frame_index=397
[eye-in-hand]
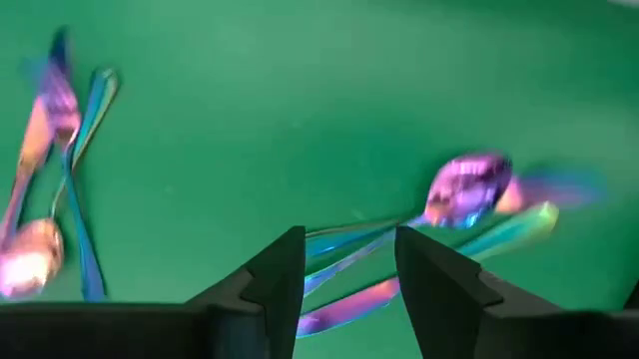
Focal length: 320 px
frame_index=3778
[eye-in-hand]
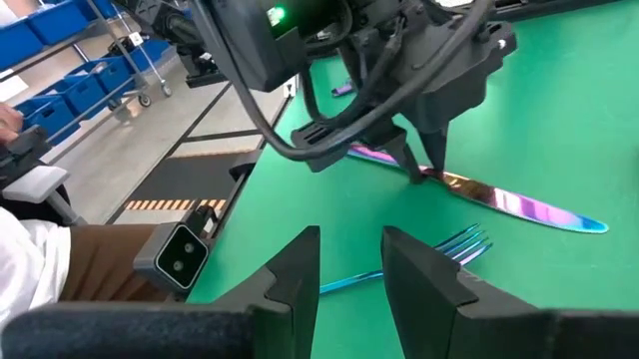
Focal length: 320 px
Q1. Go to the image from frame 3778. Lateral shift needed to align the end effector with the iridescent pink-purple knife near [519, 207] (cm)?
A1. Right by 14.0 centimetres

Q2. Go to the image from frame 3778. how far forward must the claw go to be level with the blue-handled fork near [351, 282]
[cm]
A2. 10.0 centimetres

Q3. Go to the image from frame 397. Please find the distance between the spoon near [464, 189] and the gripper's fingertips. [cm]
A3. 13.5 centimetres

